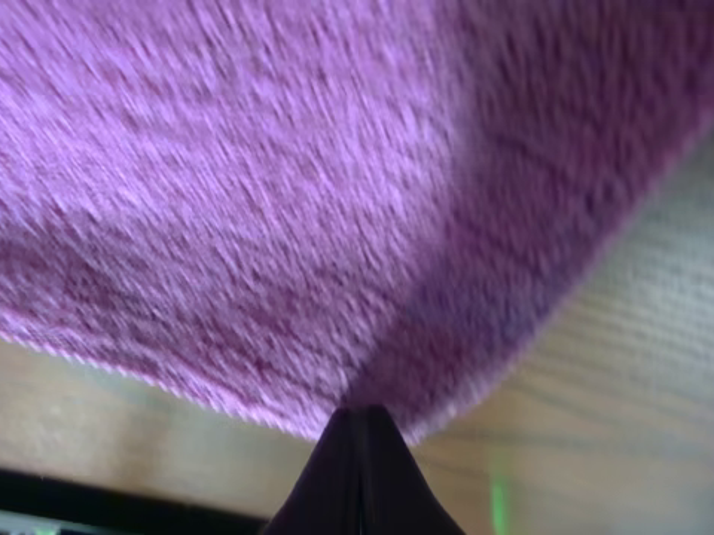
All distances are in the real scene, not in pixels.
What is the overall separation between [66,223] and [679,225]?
11.6cm

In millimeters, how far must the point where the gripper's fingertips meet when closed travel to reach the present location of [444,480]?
130

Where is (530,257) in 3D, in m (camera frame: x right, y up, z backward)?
(0.033, 0.002, -0.092)

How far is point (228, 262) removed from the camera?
0.322 feet

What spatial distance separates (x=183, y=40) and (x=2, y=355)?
5.30 inches

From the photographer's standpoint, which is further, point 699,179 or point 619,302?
point 619,302

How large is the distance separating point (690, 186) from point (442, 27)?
0.166 feet

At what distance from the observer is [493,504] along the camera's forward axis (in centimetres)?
22.5

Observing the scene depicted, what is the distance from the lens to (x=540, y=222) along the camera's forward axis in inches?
3.39

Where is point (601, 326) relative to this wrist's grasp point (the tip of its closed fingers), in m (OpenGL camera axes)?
(0.057, 0.021, -0.017)

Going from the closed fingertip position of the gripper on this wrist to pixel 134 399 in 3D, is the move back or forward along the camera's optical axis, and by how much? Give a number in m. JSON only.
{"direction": "forward", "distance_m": 0.071}

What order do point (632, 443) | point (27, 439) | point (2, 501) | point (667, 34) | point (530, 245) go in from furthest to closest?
point (2, 501) → point (27, 439) → point (632, 443) → point (530, 245) → point (667, 34)

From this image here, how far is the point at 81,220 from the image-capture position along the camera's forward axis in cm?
9.4

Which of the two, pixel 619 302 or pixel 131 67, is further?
pixel 619 302

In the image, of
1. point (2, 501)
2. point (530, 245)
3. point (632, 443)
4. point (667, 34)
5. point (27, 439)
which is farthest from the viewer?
point (2, 501)

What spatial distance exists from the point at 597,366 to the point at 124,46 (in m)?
0.125

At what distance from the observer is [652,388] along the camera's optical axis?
0.132 metres

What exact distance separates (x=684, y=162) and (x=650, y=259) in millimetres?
24

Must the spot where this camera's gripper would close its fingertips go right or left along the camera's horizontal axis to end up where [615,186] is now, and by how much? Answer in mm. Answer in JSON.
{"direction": "right", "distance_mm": 44}

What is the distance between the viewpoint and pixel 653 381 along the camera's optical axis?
0.128 m

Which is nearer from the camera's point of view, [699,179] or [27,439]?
[699,179]

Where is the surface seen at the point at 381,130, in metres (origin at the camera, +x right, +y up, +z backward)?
(0.004, 0.022, -0.076)

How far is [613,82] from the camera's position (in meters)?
0.068

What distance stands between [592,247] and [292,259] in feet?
0.189

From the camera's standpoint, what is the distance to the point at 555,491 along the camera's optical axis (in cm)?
20.4

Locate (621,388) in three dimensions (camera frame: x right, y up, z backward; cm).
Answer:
(7.3, -3.4, -13.3)

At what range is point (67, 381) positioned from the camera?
160mm
